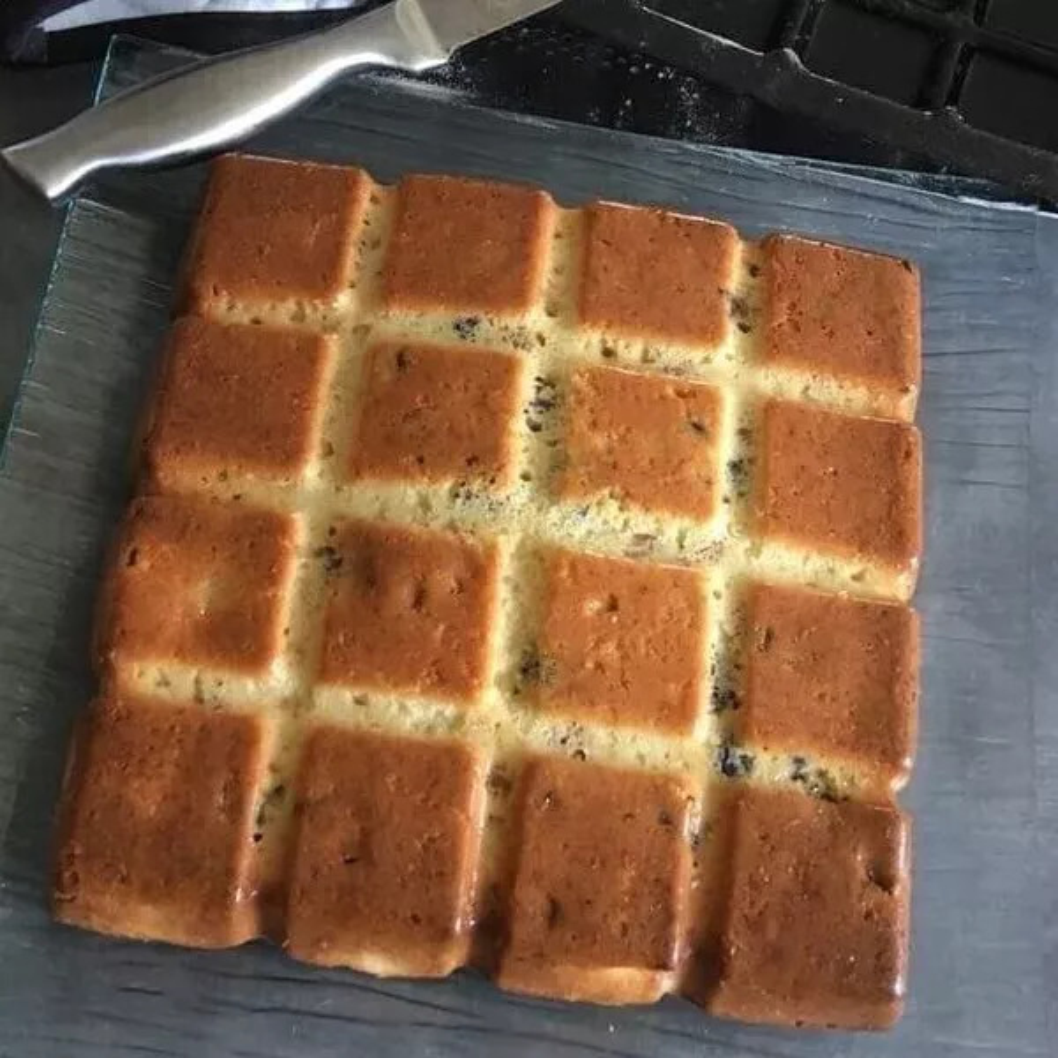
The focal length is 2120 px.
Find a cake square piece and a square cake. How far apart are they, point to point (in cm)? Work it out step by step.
Cake square piece: pixel (383, 852), depth: about 51.1 cm
Square cake: pixel (512, 600), depth: about 53.8 cm
Gap in the image plane: about 6.7 cm
Depth gap = 53.8 - 51.1 = 2.7 cm
Total distance = sqrt(gap in the image plane^2 + depth gap^2) = sqrt(6.7^2 + 2.7^2) = 7.2 cm
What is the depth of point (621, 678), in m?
0.528
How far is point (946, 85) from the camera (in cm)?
59.5
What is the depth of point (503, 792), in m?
0.523
